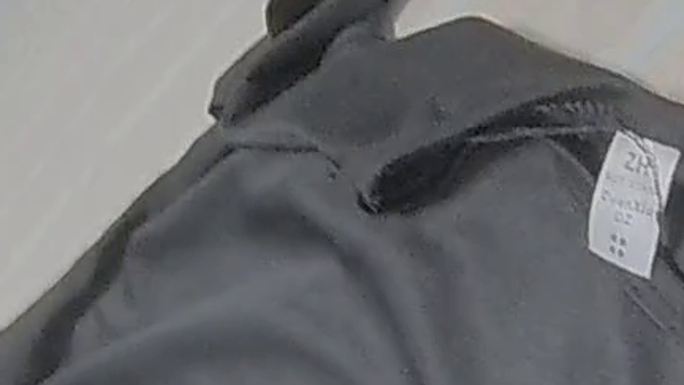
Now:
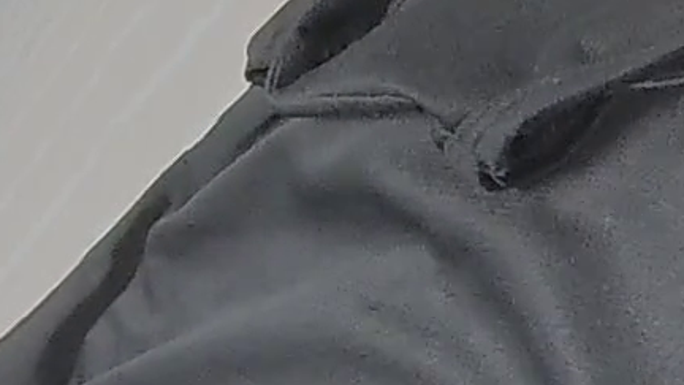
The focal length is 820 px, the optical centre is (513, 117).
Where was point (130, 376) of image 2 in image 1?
[108, 362]
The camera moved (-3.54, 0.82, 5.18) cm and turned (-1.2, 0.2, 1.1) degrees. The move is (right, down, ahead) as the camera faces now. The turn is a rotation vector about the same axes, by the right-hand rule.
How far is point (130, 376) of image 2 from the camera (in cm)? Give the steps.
Match in image 1: (108, 362)
Lens distortion: too large to triangulate
Depth ≈ 30.1 cm
